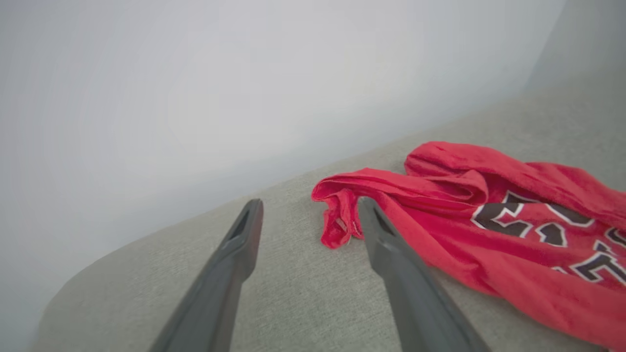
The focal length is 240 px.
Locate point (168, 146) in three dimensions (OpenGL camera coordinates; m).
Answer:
(-0.212, 0.033, -0.351)

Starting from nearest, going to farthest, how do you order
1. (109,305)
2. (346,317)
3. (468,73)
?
(346,317) → (109,305) → (468,73)

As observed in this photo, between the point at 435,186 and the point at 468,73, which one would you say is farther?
the point at 468,73

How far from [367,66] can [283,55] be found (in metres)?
0.13

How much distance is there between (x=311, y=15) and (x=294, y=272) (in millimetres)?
302

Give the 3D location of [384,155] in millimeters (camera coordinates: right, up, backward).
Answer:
(109, 20, -366)

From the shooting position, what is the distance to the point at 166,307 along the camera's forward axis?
24.1 centimetres

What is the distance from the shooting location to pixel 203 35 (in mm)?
274

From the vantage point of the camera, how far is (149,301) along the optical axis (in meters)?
0.25

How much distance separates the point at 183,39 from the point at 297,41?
0.14 m

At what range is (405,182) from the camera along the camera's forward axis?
237 mm

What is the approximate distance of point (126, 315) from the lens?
0.24 m

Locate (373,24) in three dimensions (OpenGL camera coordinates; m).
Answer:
(0.084, 0.199, -0.327)

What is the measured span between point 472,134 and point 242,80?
348 millimetres

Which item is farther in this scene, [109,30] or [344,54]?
[344,54]

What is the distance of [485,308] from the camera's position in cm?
18.9

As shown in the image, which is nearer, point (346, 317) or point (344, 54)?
point (346, 317)

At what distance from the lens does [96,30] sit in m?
0.24

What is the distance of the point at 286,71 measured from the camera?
33.0 centimetres

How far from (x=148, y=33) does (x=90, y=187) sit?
0.854 feet

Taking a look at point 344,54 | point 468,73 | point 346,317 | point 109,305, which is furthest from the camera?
point 468,73

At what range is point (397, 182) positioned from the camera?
0.23 m

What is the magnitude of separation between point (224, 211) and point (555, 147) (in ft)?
1.50
